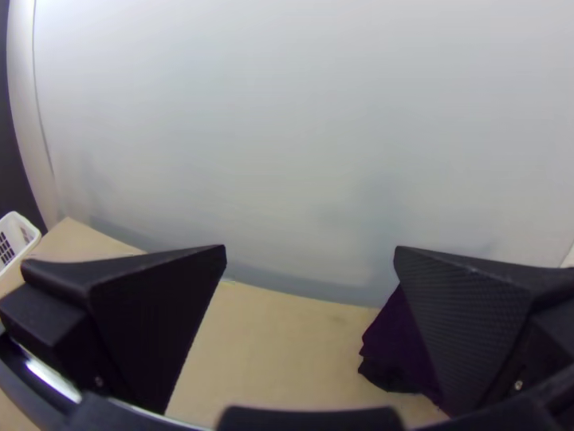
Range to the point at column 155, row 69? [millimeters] I'd say 494 millimeters.
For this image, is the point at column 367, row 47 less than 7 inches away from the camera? no
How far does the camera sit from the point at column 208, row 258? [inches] 3.8 inches, roughly.
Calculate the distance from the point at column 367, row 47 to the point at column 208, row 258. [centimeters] Estimated: 42.1 centimeters.
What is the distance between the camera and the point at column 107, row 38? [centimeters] Maybe 48.0 centimeters.
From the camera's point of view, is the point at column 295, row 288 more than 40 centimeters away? yes
